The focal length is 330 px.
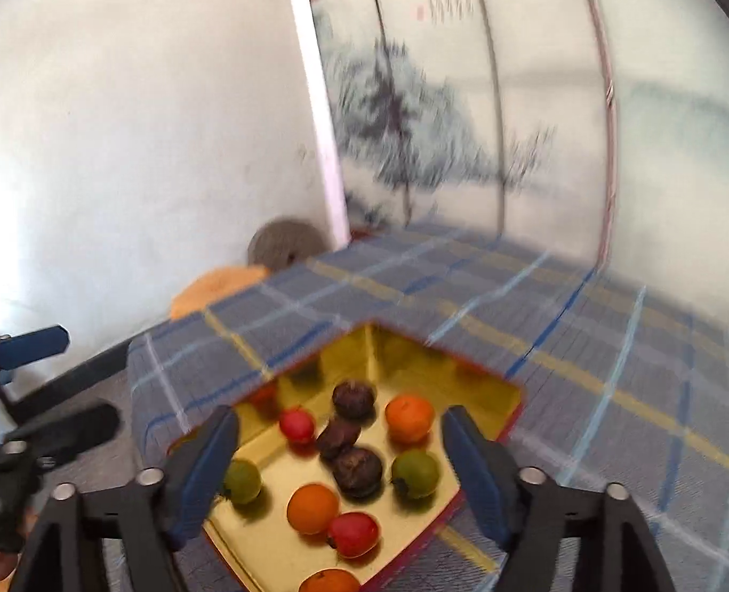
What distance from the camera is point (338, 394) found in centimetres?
28.9

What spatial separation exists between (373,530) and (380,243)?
58.4cm

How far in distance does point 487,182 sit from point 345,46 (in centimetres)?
100.1

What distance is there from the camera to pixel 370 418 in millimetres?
288

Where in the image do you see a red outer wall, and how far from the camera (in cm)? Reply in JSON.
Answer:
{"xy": [481, 376], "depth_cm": 26.1}

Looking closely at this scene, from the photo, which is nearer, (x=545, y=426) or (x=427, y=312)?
(x=545, y=426)

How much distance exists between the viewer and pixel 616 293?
43.5cm

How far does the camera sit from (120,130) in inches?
43.22

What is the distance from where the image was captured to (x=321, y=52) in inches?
56.46

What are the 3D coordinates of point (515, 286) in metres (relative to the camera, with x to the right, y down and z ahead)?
(0.239, -0.018, 0.481)

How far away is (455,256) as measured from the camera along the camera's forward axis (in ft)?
1.966

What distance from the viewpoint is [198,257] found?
61.75 inches

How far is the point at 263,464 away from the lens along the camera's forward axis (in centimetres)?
24.6

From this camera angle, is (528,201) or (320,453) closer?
(320,453)

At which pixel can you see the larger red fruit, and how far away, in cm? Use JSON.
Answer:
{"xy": [352, 533], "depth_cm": 16.7}

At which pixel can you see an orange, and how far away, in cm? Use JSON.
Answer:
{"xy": [312, 507], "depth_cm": 18.2}

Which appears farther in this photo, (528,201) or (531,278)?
(528,201)

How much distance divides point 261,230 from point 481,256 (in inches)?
52.77

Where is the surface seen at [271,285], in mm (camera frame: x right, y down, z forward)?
(-163, -19, 563)

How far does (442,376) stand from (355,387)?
83 mm
